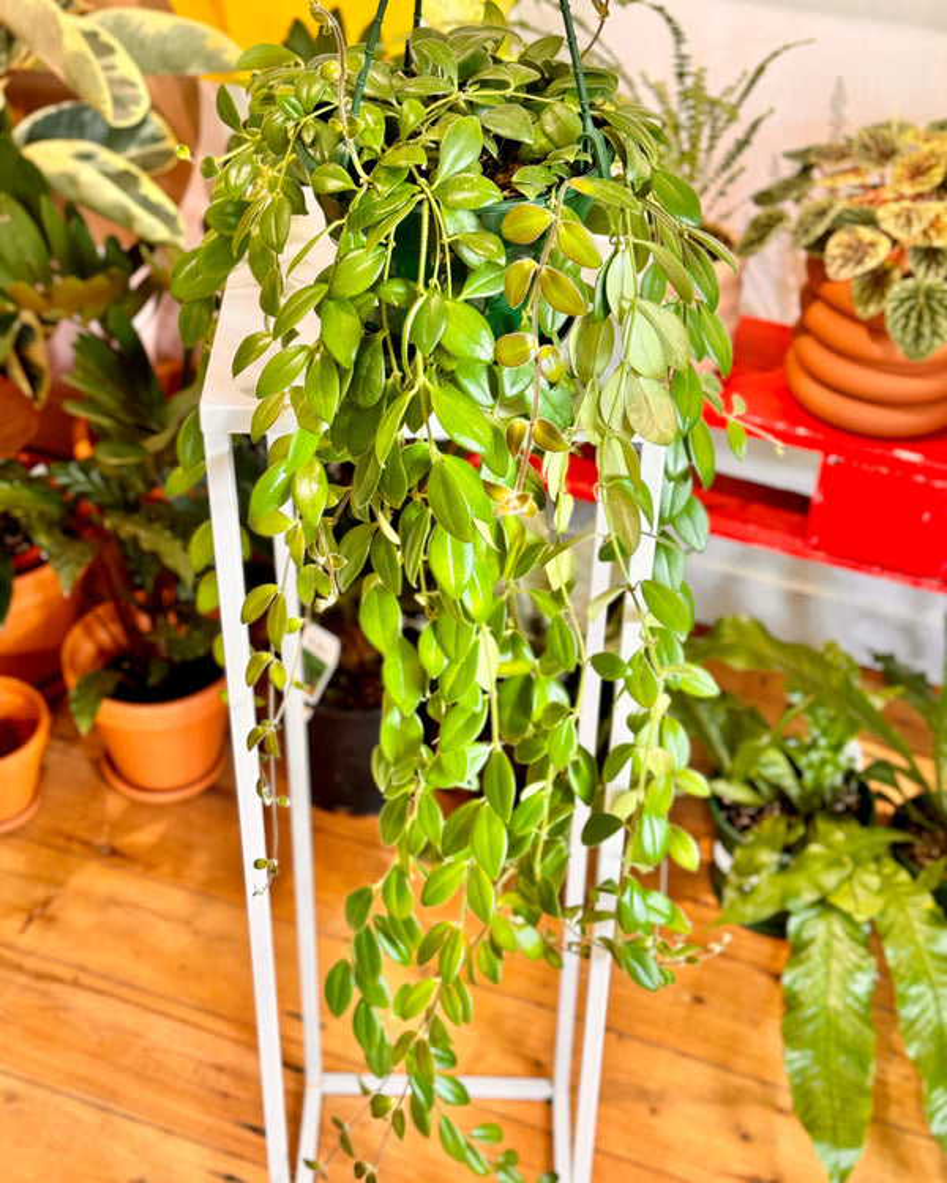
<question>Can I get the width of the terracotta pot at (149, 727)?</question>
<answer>0.14 metres</answer>
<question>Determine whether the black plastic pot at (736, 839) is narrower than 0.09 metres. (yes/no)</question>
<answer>No</answer>
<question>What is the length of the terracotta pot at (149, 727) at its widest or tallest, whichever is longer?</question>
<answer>0.21 metres</answer>
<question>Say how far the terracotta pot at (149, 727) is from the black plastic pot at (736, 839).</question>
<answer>0.57 metres</answer>
